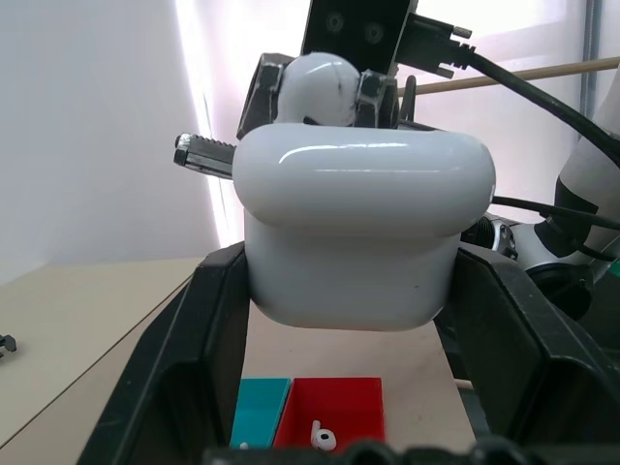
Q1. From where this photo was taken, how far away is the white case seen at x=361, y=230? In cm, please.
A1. 7.5 cm

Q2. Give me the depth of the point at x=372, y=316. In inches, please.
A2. 3.6 in

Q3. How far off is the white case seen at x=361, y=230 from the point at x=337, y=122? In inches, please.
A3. 2.3 in

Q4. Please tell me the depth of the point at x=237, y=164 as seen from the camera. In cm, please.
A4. 7.4 cm

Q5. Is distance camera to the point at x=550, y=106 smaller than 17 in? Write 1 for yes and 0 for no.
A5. 1

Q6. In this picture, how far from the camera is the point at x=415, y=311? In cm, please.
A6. 8.8 cm

